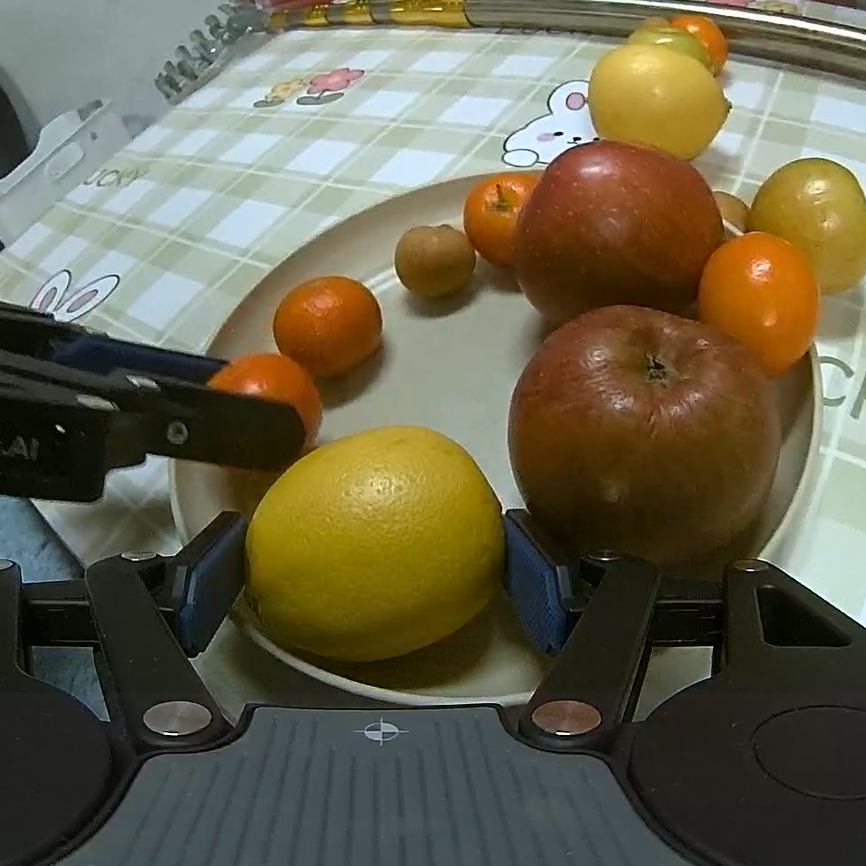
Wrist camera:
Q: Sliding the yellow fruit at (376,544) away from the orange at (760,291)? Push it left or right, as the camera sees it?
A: left
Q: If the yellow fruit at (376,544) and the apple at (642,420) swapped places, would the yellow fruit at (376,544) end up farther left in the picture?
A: no
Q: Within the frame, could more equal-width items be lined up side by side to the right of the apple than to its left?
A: no
